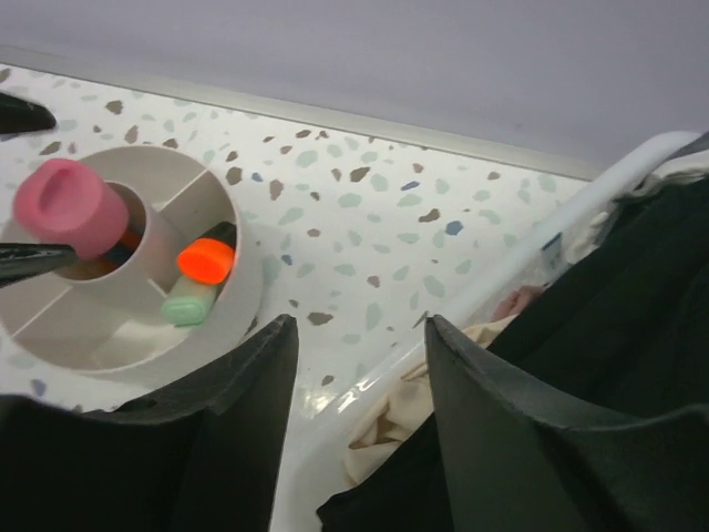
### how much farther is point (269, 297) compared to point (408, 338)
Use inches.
Looks like 4.6 in.

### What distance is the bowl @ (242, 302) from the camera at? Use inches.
About 10.8 in.

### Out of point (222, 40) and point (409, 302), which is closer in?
Point (409, 302).

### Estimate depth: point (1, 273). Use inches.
Roughly 6.0 in.

